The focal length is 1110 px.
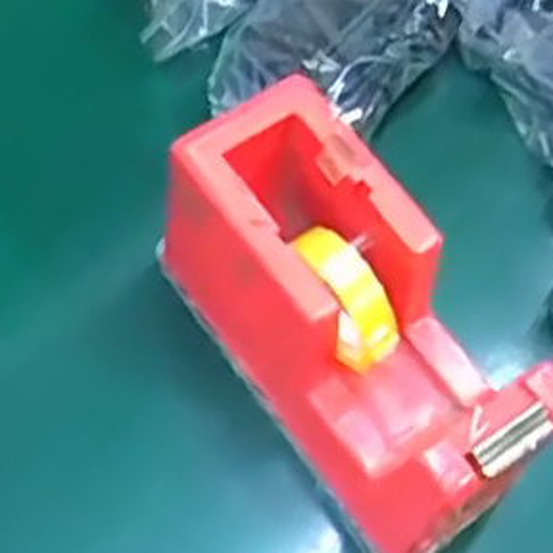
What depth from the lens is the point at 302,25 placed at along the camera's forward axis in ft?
1.258

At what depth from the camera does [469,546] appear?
35.8cm

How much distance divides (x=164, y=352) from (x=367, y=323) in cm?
11.6

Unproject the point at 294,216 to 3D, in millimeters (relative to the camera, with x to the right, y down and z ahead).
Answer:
(5, -18, 330)

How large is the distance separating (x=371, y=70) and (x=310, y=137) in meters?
0.063

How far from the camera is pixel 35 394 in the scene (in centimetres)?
41.4

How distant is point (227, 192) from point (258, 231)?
15 millimetres

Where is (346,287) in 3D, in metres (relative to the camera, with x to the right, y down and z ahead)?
(0.019, 0.003, 0.300)

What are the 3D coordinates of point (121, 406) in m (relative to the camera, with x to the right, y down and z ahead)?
(-0.057, 0.048, 0.407)

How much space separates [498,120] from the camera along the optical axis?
0.429 m

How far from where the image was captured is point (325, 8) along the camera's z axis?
387 millimetres

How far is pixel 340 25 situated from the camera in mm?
384

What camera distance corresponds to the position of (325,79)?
0.365m

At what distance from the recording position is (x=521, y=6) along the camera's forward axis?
402mm

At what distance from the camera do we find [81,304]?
15.86 inches
